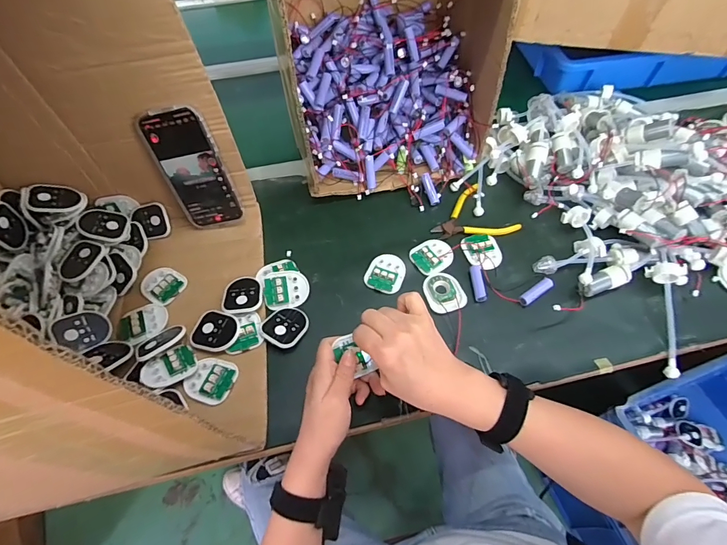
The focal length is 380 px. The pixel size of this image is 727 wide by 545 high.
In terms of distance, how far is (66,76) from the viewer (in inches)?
16.57

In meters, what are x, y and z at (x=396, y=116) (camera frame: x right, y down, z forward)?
(0.051, -0.241, 0.593)

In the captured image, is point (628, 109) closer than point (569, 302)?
No

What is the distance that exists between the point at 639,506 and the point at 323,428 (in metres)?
0.28

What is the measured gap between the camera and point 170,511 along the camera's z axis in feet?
3.37

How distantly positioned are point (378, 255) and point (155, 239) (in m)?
0.32

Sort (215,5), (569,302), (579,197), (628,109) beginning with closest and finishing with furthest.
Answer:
1. (569,302)
2. (579,197)
3. (628,109)
4. (215,5)

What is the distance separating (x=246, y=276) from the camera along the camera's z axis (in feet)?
1.70

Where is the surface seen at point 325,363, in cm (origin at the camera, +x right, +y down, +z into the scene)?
(-4.0, 9.4, 39.5)

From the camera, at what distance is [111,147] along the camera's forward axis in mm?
498

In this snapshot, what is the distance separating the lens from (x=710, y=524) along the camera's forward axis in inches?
11.14

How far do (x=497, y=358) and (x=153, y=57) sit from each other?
0.52 metres

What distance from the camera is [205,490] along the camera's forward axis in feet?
3.44

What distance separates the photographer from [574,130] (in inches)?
23.65

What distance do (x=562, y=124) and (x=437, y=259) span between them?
309 mm

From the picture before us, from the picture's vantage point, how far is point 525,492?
568mm

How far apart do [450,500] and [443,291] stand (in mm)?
363

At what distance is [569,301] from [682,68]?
525mm

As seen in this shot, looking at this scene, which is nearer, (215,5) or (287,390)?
(287,390)

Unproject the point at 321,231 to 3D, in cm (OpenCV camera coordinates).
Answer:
(-6.4, -6.2, 57.8)

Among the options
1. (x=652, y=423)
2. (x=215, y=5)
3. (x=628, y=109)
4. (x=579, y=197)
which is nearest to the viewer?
(x=579, y=197)

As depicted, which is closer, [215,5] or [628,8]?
[628,8]

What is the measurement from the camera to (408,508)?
103.7cm
